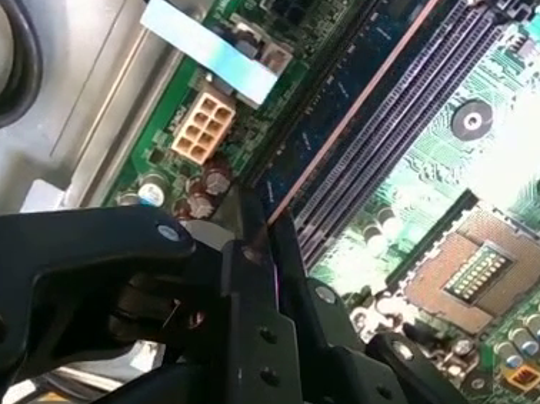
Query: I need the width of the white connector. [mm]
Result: 12mm
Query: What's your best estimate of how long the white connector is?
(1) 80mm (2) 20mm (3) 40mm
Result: 2
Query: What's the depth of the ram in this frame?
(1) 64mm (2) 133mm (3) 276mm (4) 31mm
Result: 2
